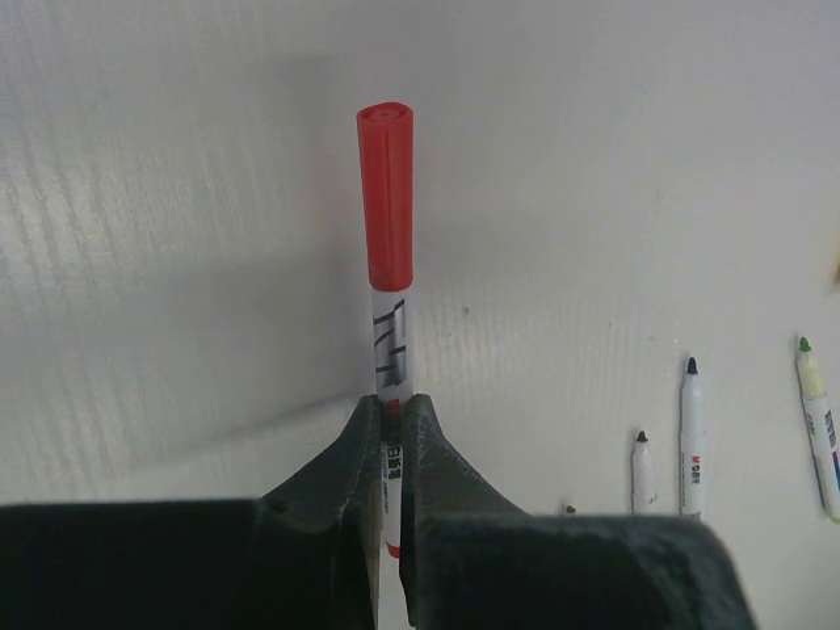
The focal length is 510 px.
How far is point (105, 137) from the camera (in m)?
0.117
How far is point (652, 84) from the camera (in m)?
0.166
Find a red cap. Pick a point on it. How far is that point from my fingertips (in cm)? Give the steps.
Where the fingertips would meet: at (398, 405), depth ≈ 14.8 cm
Red cap: at (386, 124), depth ≈ 10.4 cm
Forward = object depth - fingertip depth = 10.4 - 14.8 = -4.4 cm
Right of the fingertips ≈ 0.0 cm
Down from the fingertips ≈ -6.5 cm
Total distance = sqrt(forward^2 + right^2 + down^2) = sqrt((-4.4)^2 + 0.0^2 + (-6.5)^2) = 7.8 cm
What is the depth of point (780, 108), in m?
0.189
